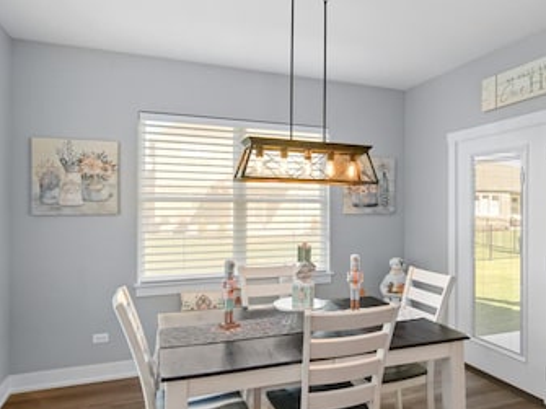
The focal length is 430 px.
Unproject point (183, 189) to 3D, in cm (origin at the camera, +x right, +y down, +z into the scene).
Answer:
(-77, -12, 394)

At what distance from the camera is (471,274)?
12.0 ft

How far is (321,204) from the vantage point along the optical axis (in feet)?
14.3

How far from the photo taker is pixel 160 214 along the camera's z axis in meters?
3.90

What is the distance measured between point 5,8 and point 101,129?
1.01 m

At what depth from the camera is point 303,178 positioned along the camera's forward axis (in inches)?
97.2

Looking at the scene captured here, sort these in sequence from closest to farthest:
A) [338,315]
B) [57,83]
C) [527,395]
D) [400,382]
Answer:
[338,315] < [400,382] < [527,395] < [57,83]

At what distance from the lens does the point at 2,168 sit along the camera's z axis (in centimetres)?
338

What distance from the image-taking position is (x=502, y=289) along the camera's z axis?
3.38 meters

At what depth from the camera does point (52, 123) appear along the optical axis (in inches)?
143

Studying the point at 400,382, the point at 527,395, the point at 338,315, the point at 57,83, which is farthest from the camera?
the point at 57,83

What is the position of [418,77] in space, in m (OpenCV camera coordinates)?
(1.45, -1.26, 4.22)

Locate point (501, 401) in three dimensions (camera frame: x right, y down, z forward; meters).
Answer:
(1.70, 1.46, 3.04)

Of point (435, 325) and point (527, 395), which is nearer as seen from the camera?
point (435, 325)

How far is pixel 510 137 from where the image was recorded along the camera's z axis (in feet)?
10.8

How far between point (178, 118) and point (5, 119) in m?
1.25

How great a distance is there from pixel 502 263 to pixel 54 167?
12.1 ft

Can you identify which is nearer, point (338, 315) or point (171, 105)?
point (338, 315)

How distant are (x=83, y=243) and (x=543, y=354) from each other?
3.65 meters

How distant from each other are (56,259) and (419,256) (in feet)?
10.9

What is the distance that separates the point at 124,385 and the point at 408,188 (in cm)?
326

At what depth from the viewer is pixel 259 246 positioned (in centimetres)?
414

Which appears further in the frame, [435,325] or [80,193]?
[80,193]
